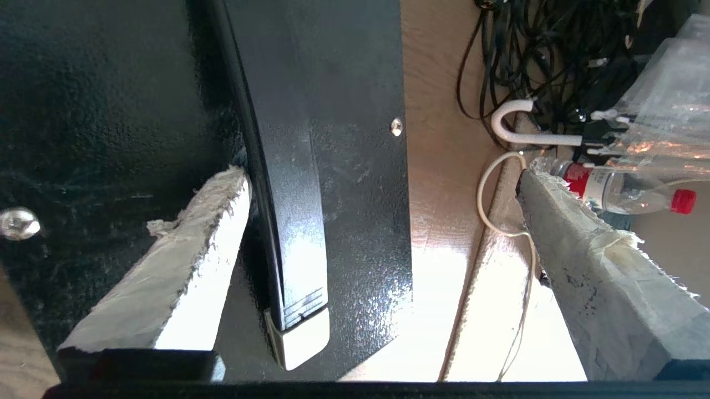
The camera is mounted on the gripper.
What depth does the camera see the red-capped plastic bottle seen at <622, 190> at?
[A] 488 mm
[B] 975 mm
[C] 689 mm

[A] 488 mm

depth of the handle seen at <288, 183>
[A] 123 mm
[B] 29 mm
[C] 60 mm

[A] 123 mm

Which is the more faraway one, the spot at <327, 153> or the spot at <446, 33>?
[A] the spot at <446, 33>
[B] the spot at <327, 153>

[A] the spot at <446, 33>

